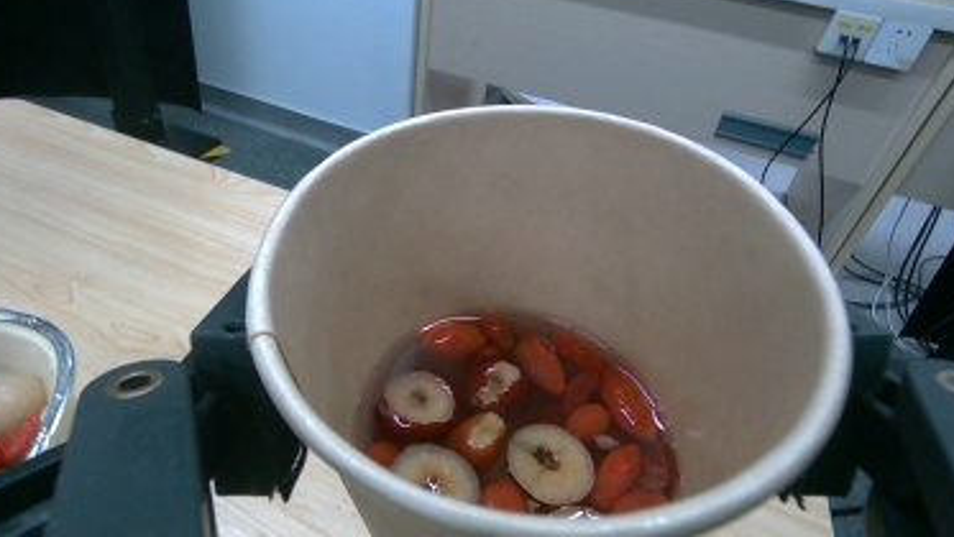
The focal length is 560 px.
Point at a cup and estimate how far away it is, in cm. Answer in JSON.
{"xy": [551, 218], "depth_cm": 12.3}
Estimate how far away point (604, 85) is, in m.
1.370
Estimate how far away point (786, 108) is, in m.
1.229
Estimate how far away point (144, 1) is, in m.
1.387
